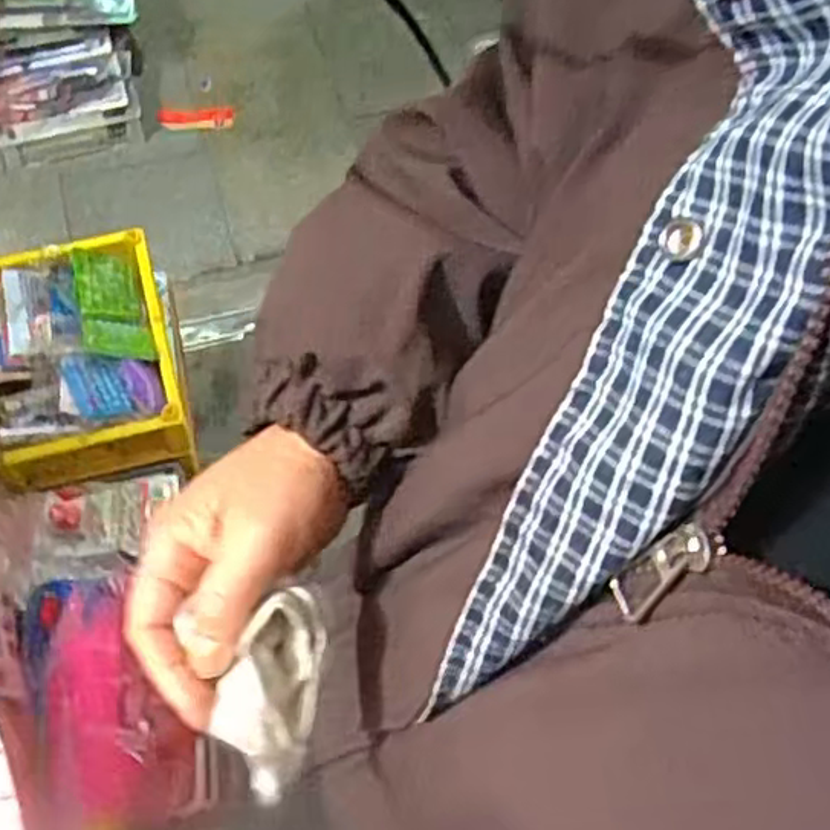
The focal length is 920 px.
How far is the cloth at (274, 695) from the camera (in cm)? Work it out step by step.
Opposite edges: (303, 586), (259, 804)
Real size ≈ 8.1 cm
Size in pixels = √((303 - 259)² + (804 - 586)²) = 222 px
Distance from the camera = focal length · real size / size in pixels = 920 · 8.1 / 222 = 33.6 cm
